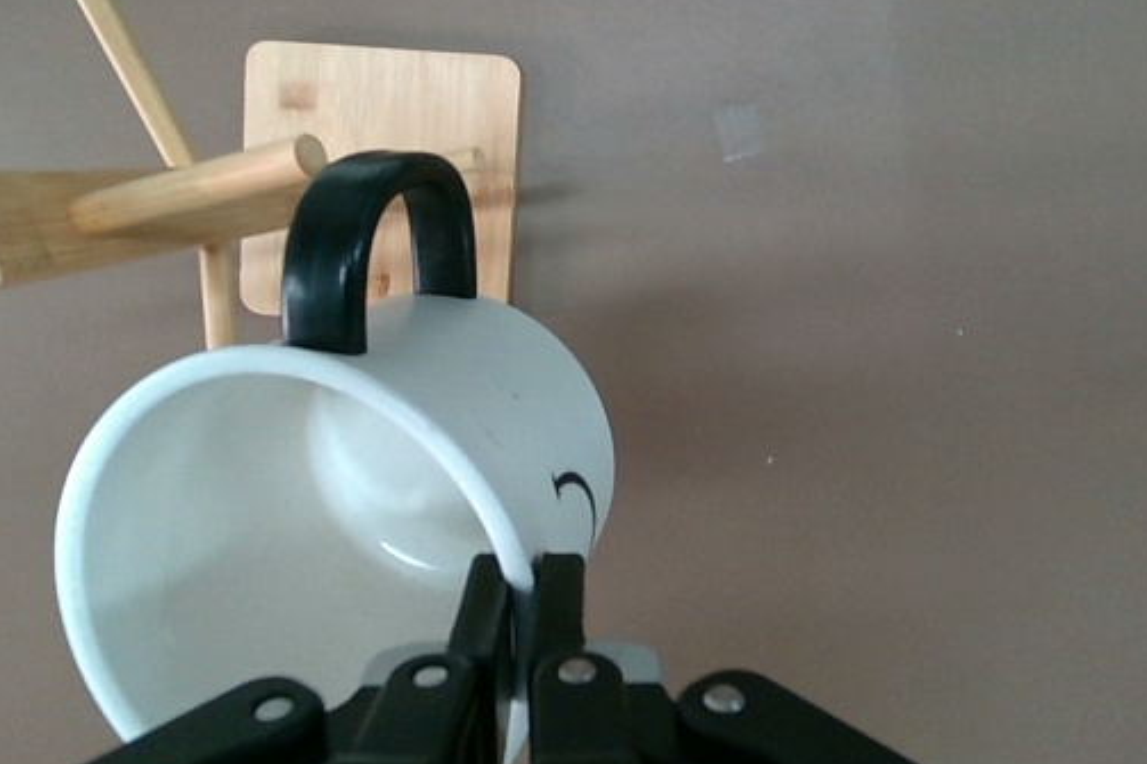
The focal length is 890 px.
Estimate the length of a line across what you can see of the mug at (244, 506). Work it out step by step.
True size ≈ 10.8 cm
Edge pixels: (64, 622), (535, 322)
Size in the image = √((535 - 64)² + (622 - 322)²) = 558 px
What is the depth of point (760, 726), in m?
0.104
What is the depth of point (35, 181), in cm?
20.7
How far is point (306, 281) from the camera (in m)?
0.154
